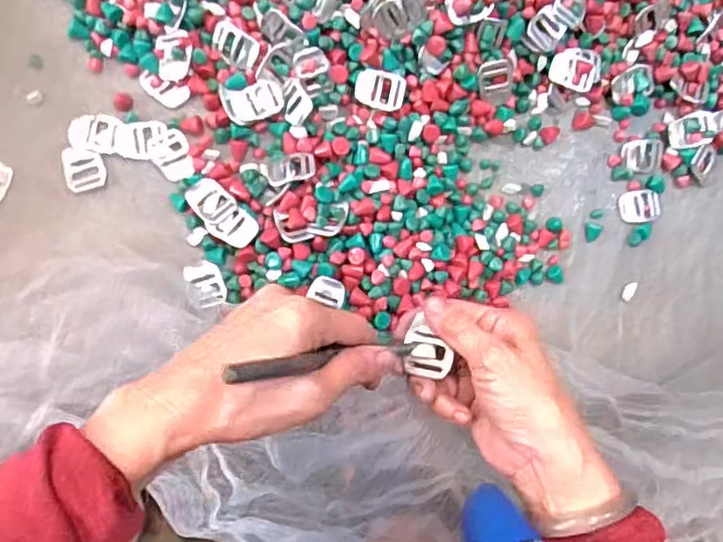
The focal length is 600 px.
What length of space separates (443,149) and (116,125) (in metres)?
0.268

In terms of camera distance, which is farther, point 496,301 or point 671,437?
point 496,301

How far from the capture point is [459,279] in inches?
19.42

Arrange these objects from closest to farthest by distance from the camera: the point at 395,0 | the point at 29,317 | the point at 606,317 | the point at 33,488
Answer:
the point at 33,488 → the point at 29,317 → the point at 395,0 → the point at 606,317

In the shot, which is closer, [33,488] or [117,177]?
[33,488]

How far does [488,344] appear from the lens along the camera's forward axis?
1.030ft

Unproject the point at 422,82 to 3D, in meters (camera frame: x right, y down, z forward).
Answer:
(0.051, -0.155, 0.489)

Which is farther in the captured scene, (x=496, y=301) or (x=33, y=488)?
(x=496, y=301)

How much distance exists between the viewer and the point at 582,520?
0.987ft

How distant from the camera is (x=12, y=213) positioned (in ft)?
1.605

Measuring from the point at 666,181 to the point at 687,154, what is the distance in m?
0.028

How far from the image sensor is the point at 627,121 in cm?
52.4

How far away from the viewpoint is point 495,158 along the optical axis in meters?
0.519

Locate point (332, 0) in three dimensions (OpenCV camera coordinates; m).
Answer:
(-0.023, -0.215, 0.478)

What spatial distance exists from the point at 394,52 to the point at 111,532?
39.2 centimetres

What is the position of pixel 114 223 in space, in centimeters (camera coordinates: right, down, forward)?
(-19.5, -3.8, 48.9)

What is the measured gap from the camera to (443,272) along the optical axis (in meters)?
0.493

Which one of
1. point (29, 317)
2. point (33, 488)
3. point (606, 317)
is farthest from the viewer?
point (606, 317)

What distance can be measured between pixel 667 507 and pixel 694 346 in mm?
173

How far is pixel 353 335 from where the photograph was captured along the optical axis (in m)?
0.329

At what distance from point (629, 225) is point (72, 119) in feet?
1.566

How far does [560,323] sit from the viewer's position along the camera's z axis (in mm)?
518

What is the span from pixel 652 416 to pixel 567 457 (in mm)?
148
